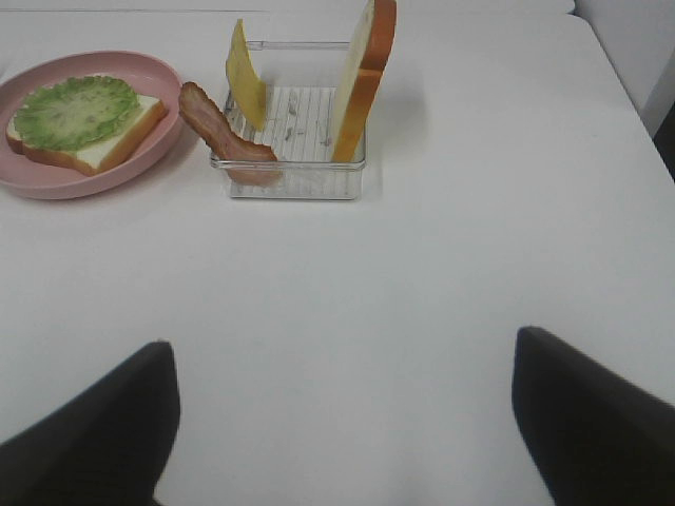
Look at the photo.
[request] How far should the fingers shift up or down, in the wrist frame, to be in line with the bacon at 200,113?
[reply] That's 0.4 inches up, gripper frame.
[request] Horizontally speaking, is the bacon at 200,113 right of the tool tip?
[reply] No
